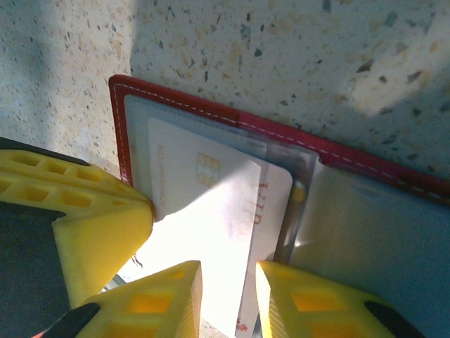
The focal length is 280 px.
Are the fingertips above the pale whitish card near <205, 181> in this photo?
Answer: No.
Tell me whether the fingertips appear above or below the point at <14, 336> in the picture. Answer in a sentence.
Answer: The fingertips appear above the point at <14, 336> in the picture.
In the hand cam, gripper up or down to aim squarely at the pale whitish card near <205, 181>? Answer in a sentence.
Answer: I'd say up.
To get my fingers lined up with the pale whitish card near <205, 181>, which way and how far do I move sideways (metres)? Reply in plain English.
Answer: Roughly 0.008 metres to the left for the pale whitish card near <205, 181>.
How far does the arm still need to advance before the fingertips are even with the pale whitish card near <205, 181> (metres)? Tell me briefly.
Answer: Looks like 0.014 metres.
